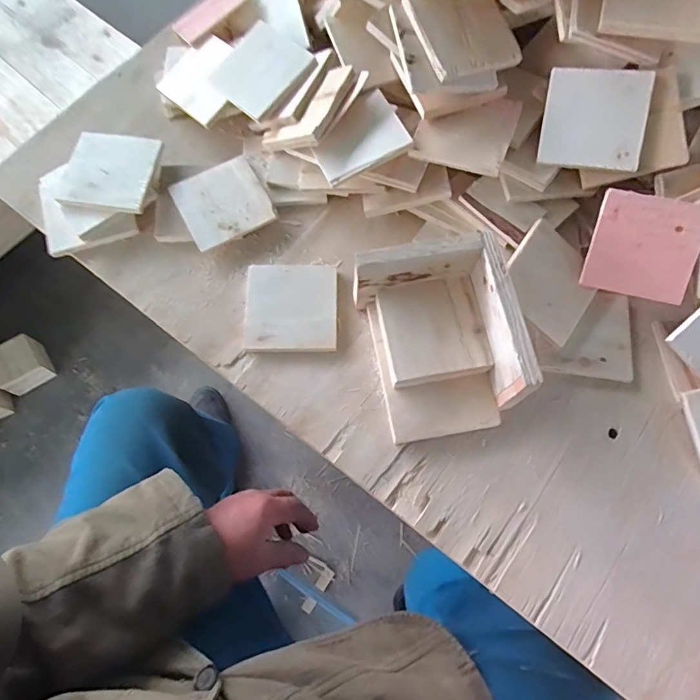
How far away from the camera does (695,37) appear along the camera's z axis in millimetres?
440

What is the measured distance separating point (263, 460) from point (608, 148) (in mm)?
880

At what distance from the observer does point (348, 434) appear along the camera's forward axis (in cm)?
46.1

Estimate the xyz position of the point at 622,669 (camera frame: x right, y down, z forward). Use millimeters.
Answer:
(226, 264, 397)

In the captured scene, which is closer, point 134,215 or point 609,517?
point 609,517

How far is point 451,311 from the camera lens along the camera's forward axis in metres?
0.46

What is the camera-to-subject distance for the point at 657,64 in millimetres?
472

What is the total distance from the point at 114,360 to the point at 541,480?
3.501ft

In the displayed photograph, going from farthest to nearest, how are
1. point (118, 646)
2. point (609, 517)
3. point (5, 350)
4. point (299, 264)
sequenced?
point (5, 350)
point (299, 264)
point (609, 517)
point (118, 646)

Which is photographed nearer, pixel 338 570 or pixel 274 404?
pixel 274 404

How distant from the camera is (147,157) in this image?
1.790 feet

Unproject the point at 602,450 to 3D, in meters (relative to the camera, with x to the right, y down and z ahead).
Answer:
(0.242, 0.097, 0.461)

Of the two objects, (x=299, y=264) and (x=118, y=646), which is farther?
(x=299, y=264)

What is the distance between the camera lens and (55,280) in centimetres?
126.8

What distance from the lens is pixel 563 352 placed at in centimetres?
48.8

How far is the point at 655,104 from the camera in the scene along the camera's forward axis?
1.534 ft

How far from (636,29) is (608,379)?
333 mm

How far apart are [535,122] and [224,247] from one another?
0.35 metres

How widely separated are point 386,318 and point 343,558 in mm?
719

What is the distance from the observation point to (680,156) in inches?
18.38

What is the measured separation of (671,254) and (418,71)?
0.994 ft

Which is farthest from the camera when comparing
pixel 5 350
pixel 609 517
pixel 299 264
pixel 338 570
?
pixel 5 350

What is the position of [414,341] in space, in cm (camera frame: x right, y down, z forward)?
(6.2, -0.8, 45.7)
